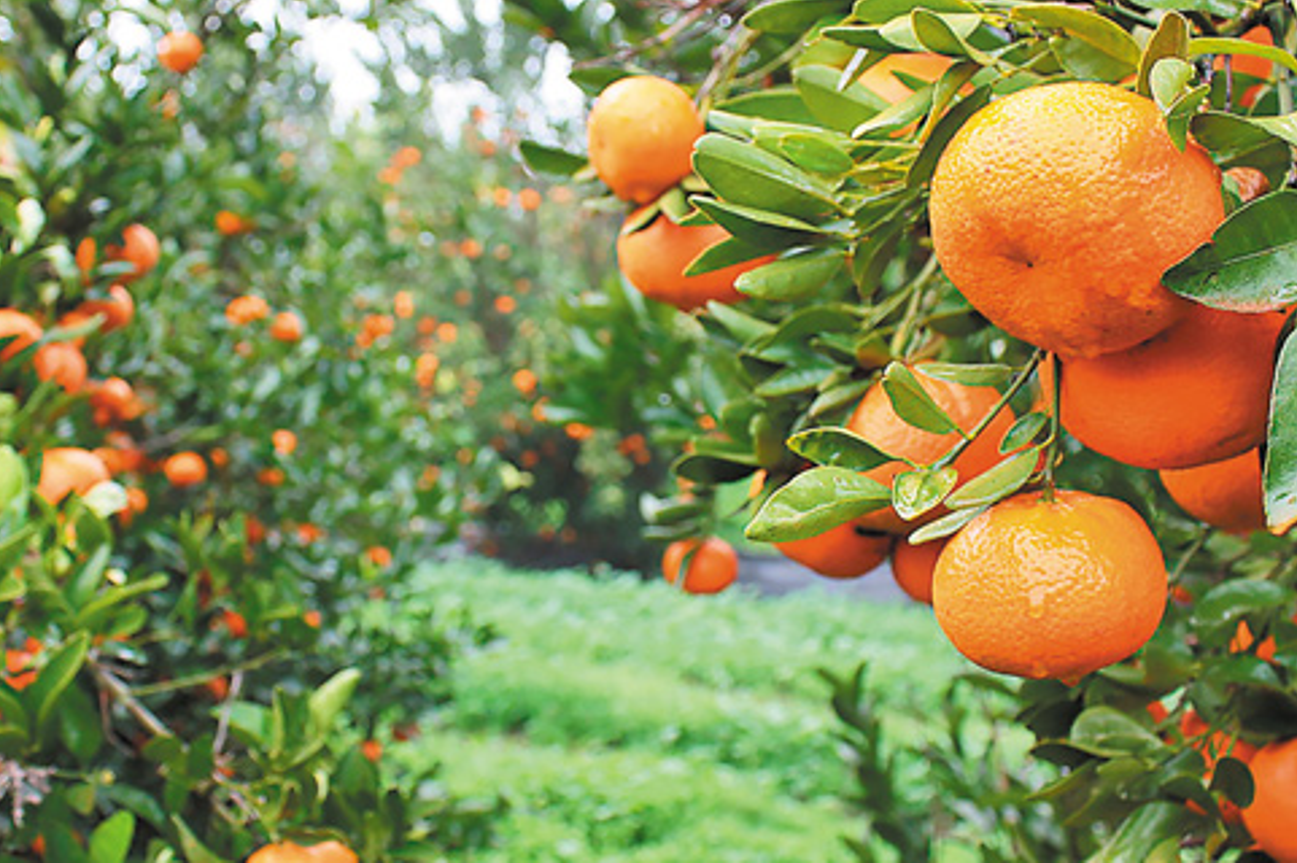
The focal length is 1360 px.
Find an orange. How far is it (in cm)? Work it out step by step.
Location: (1071, 217)
Edges: (934, 184), (1201, 244)
Size in the image = sqrt((1201 - 934)^2 + (244 - 184)^2) = 274 px
True size ≈ 6.9 cm
Depth = focal length * true size / size in the image = 1360 * 6.9 / 274 = 34.2 cm
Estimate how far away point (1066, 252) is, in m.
0.34
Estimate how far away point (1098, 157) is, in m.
0.34
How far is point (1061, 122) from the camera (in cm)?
34.1
